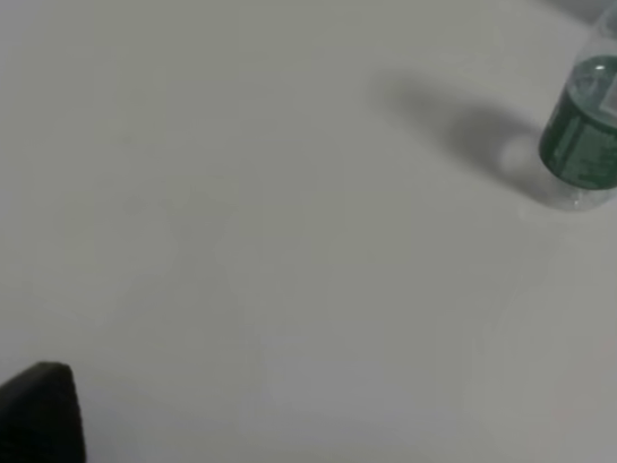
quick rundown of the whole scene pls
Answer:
A clear plastic bottle with a green label is on a plain pale grey surface at the upper right, partly cut off by the frame and casting a shadow to its left. A dark, black shape, likely part of the gripper, pokes into the lower left corner. The rest of the surface looks empty.
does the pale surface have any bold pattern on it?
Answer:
No, it looks plain.
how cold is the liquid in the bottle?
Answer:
Can't tell its temperature from a photo.
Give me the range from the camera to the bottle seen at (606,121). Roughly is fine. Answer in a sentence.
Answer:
The camera's distance to the bottle seen at (606,121) comes out to 346 millimeters.
